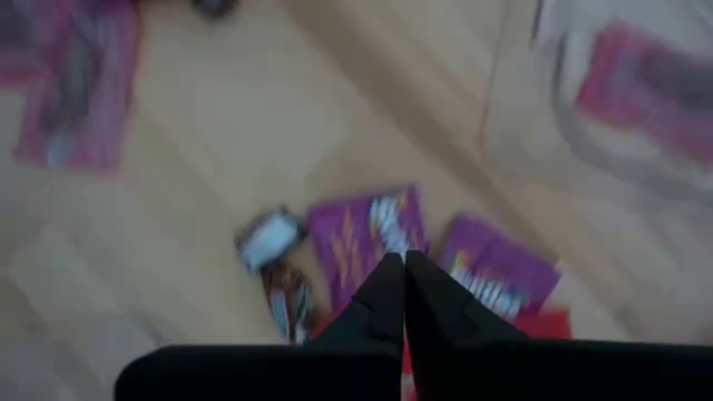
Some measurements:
jaw tips to the translucent red packet near (647, 87) forward along the approach axis	154 mm
gripper advance to level with the purple packet near (362, 227)	108 mm
L/R of the translucent red packet near (647, 87) w.r.t. gripper	Right
the purple packet near (362, 227) lateral offset from jaws	Left: 9 mm
range to the pale pink packet near (78, 99)	230 mm
claw alignment to the pale pink packet near (78, 99)	Left: 191 mm, up: 37 mm
Up or down in image to aim the jaws at the translucent red packet near (647, 87)	Up
